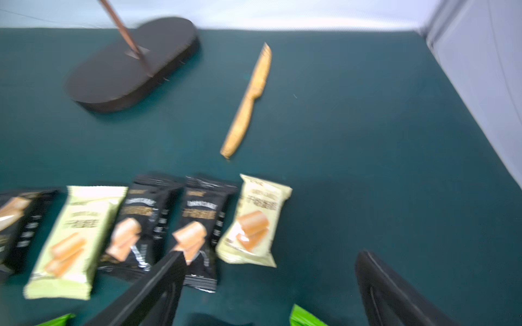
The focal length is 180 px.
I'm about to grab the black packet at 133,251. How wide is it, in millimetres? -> Around 51 mm
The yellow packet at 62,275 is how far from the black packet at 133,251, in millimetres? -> Around 65 mm
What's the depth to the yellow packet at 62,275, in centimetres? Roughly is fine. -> Around 16 cm
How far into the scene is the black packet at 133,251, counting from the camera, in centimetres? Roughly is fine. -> Around 16 cm
